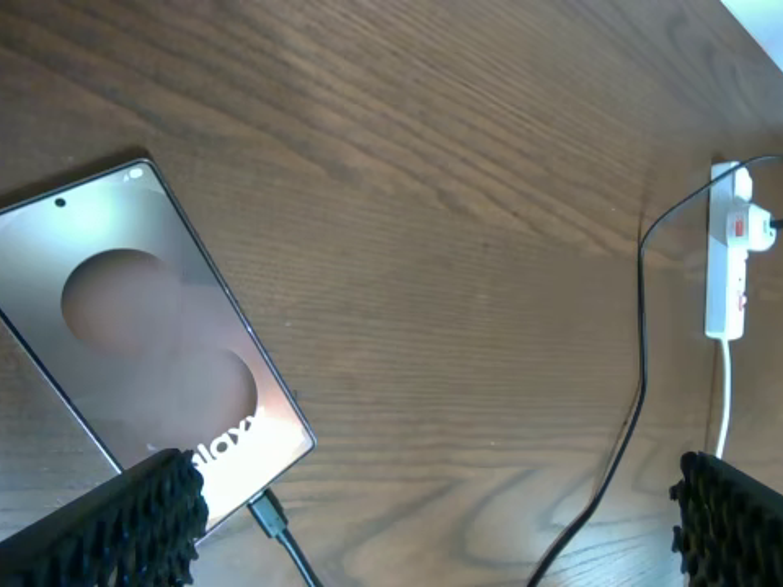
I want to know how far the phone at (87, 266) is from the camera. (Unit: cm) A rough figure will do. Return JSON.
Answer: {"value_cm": 21}
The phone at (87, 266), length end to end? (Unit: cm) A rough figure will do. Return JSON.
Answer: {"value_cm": 16}
